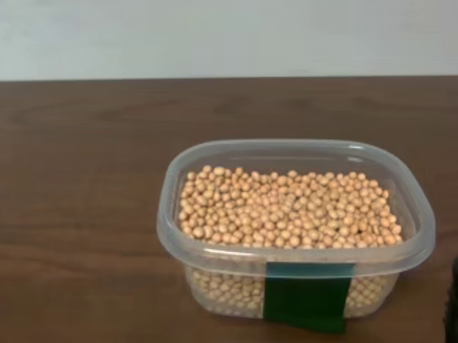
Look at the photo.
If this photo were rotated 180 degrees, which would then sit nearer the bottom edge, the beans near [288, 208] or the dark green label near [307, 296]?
the beans
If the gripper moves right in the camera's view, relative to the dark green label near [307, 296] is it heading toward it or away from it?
toward it
